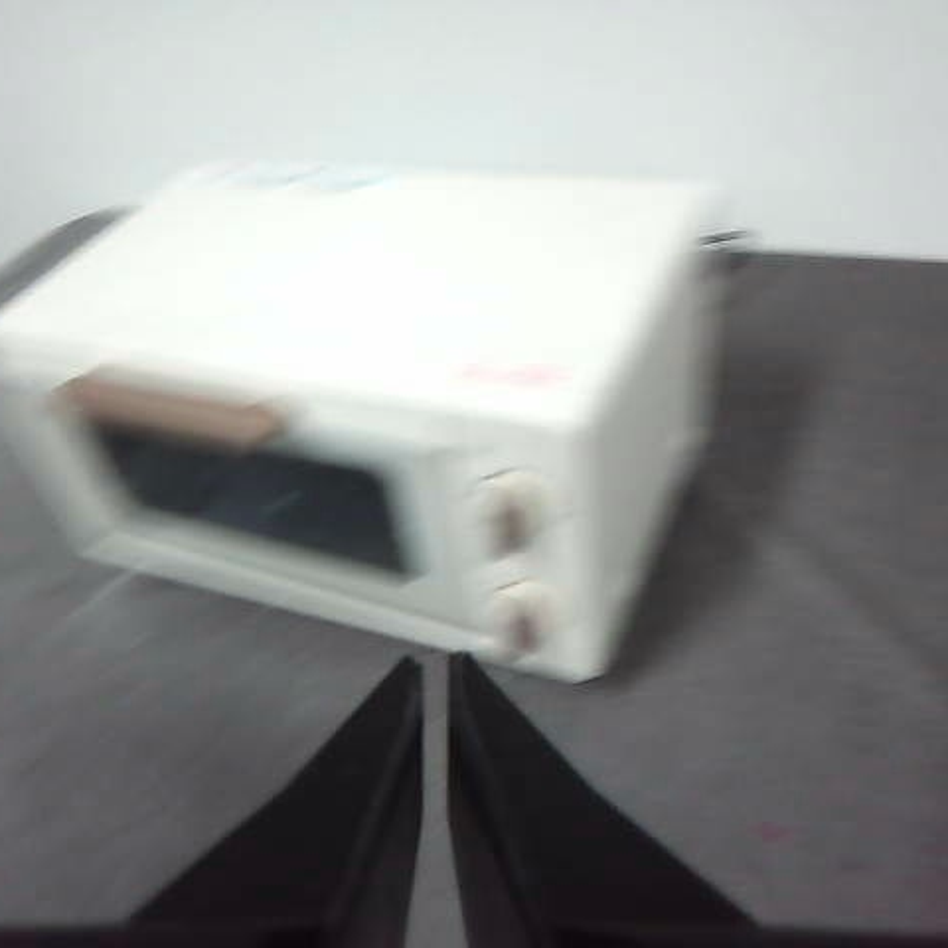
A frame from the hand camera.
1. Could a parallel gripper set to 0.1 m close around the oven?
no
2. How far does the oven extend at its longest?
approximately 0.420 m
